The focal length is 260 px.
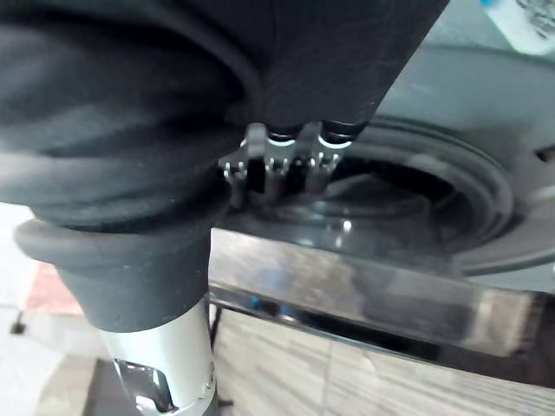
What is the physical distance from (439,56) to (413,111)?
2.4cm

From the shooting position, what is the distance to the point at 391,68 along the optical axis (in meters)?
0.054

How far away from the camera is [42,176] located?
0.132 feet

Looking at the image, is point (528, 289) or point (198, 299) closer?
point (198, 299)

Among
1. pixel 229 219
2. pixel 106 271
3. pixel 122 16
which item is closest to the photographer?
pixel 122 16

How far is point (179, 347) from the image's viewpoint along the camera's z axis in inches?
3.31

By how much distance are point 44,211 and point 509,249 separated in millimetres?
191

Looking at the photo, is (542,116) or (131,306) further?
(542,116)

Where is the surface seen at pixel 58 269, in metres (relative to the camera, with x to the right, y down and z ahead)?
(-0.050, 0.012, 0.062)

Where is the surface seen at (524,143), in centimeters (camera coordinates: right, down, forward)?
(10.6, -3.2, 10.7)

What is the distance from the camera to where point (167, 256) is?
0.064 metres

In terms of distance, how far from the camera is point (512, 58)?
0.088 meters

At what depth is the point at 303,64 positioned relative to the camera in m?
0.050

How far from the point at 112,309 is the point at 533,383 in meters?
0.221

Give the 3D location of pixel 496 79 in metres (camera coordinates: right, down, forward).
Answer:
(0.084, -0.052, 0.095)

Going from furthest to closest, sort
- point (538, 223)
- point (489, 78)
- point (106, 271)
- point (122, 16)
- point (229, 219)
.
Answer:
point (229, 219) > point (538, 223) > point (489, 78) > point (106, 271) > point (122, 16)

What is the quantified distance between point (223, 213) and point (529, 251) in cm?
15.8

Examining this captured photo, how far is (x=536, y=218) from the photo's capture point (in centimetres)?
12.2

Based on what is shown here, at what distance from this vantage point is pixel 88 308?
69 millimetres

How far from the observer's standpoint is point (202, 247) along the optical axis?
7.0 centimetres

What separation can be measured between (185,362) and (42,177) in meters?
0.073

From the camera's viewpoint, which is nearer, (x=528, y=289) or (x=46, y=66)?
(x=46, y=66)

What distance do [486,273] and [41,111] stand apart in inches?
7.80
